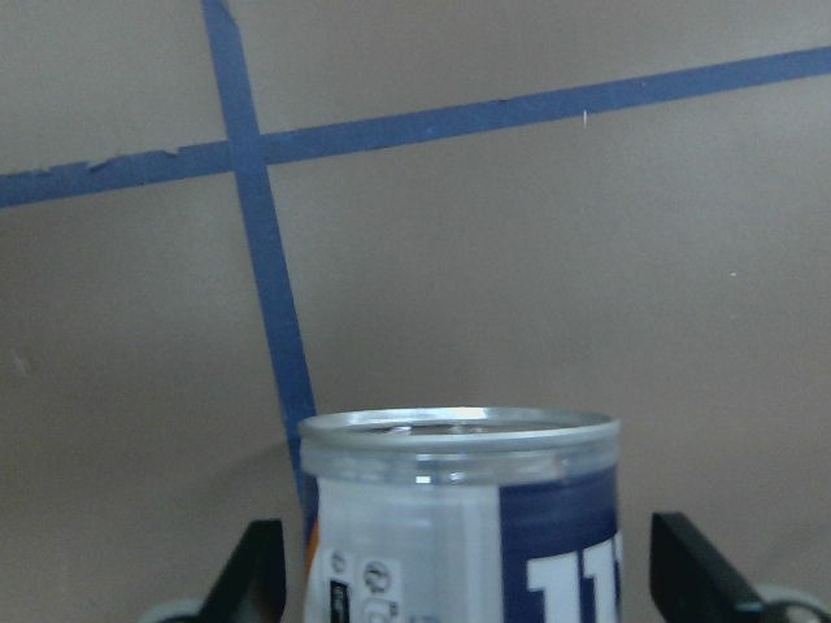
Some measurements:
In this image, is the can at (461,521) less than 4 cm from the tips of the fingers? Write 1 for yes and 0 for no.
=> 1
